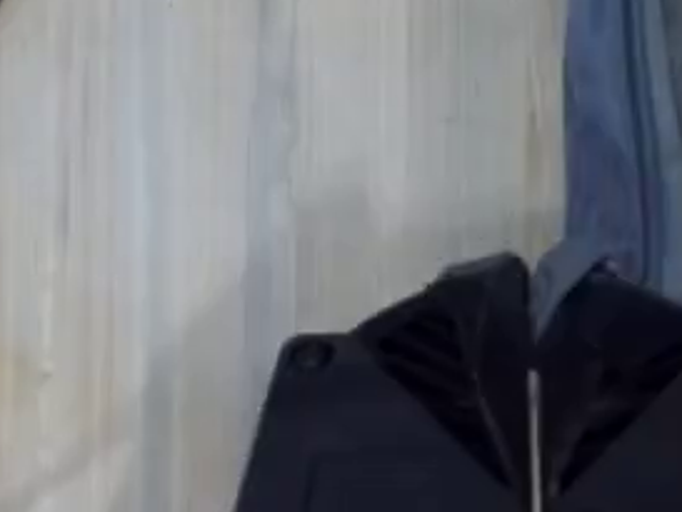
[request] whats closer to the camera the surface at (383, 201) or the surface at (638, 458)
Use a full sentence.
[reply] Between the surface at (638, 458) and the surface at (383, 201), the nearer to the camera turns out to be the surface at (638, 458).
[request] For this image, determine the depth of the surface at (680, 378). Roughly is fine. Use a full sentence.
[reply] Measured from the camera, the surface at (680, 378) is 14 cm away.
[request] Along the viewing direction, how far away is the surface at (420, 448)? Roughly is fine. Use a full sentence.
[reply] The range from the camera to the surface at (420, 448) is 14 cm.
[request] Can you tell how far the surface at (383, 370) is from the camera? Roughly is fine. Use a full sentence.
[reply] The camera's distance to the surface at (383, 370) comes out to 16 cm.
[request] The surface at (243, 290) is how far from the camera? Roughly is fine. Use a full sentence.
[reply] The surface at (243, 290) is at a depth of 36 cm.
